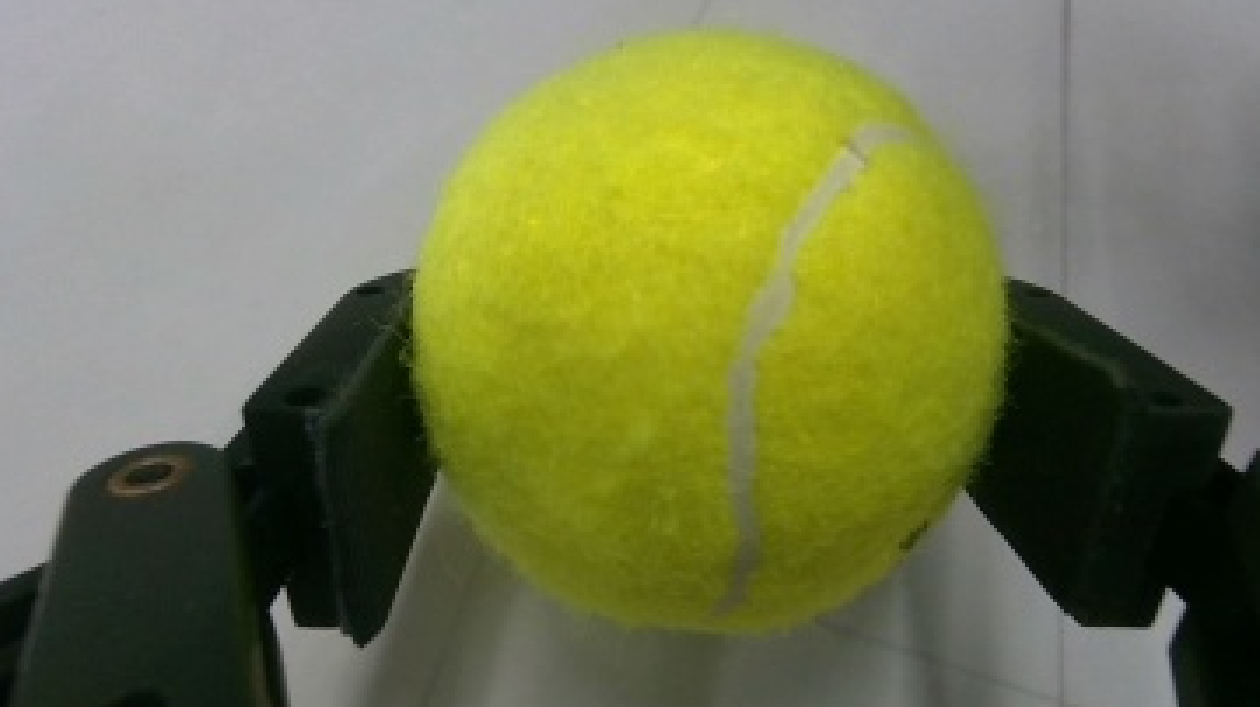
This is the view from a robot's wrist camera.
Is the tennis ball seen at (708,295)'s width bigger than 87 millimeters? Nope.
